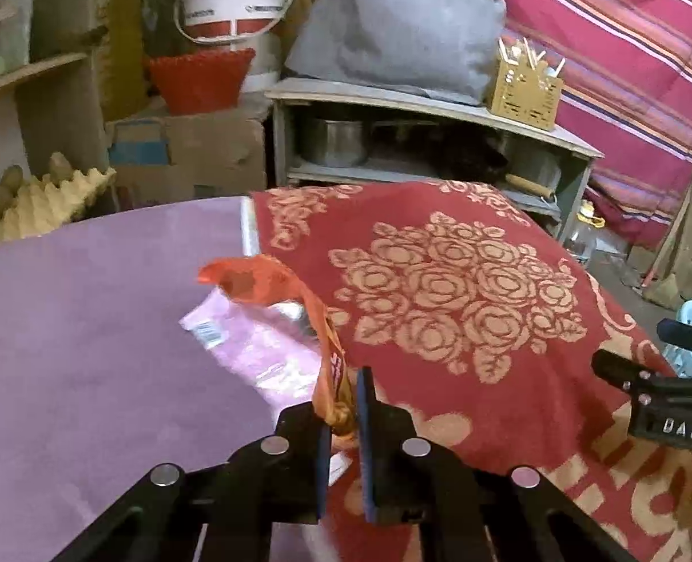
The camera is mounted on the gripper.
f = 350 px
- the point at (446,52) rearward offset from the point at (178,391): 43.7 cm
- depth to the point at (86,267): 26.8 cm
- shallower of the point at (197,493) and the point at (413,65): The point at (197,493)
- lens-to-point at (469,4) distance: 55.6 cm
